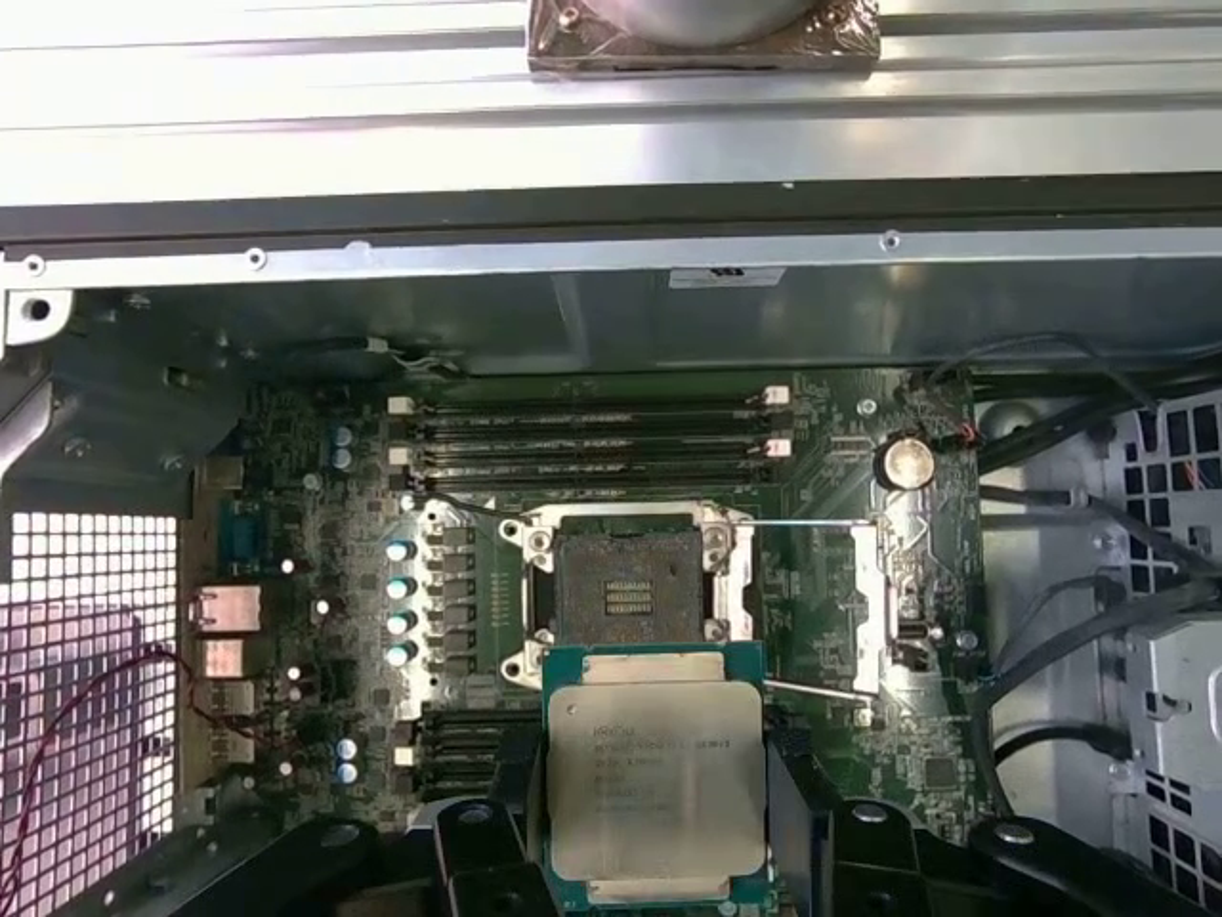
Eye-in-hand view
the cpu cover @ [869, 608] → the round coin battery @ [902, 461] length - 2.4 inches
estimated width of the round coin battery - 1.0 inches
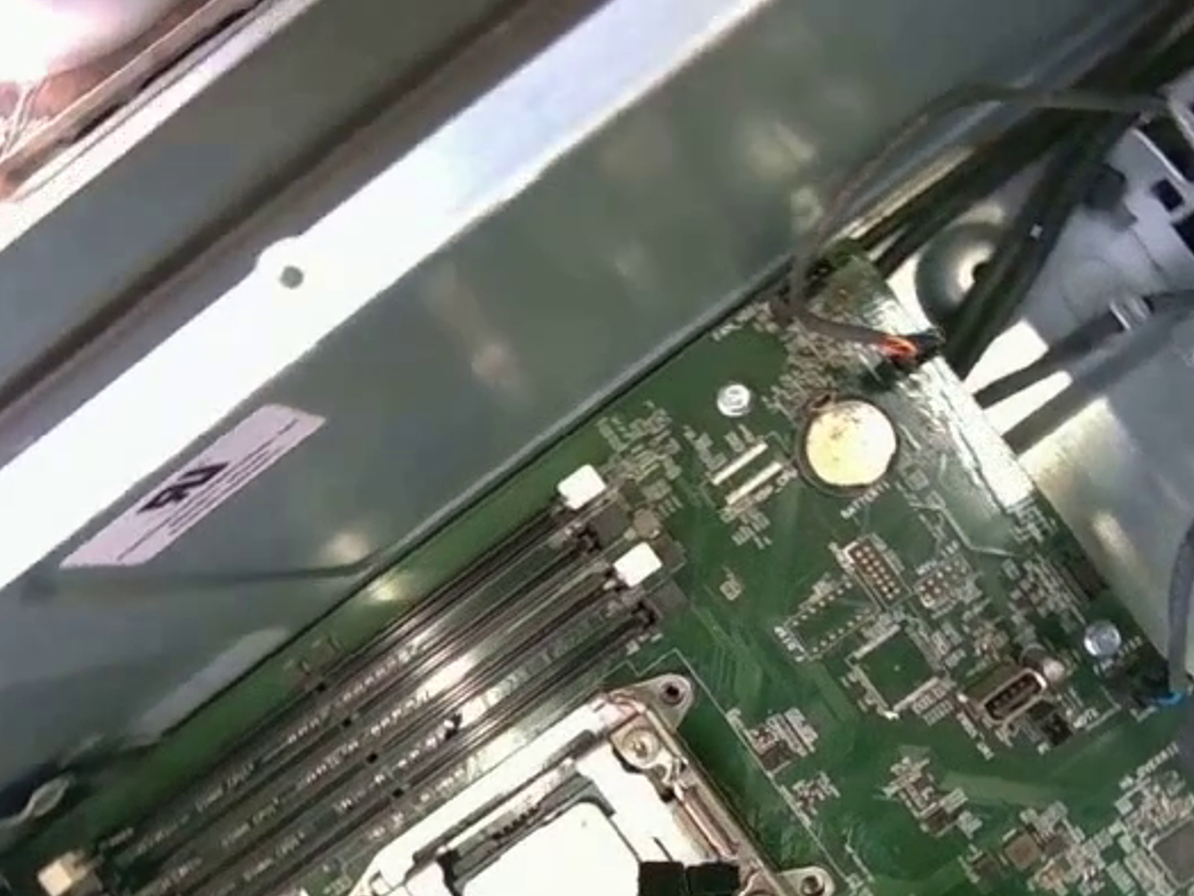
the round coin battery @ [846, 443] → the cpu @ [557, 874] length - 4.6 inches
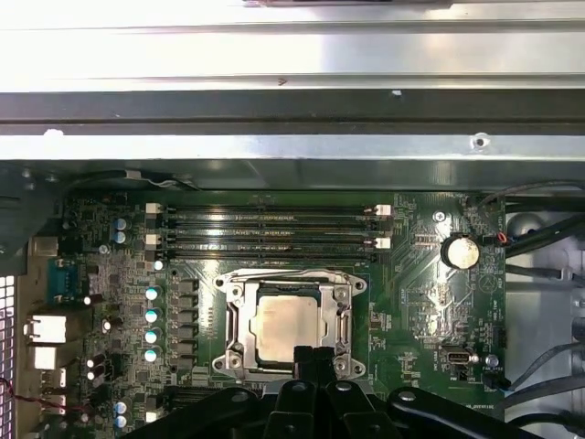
the coin battery @ [459, 251] → the silver cpu cover @ [239, 325] length - 5.9 inches
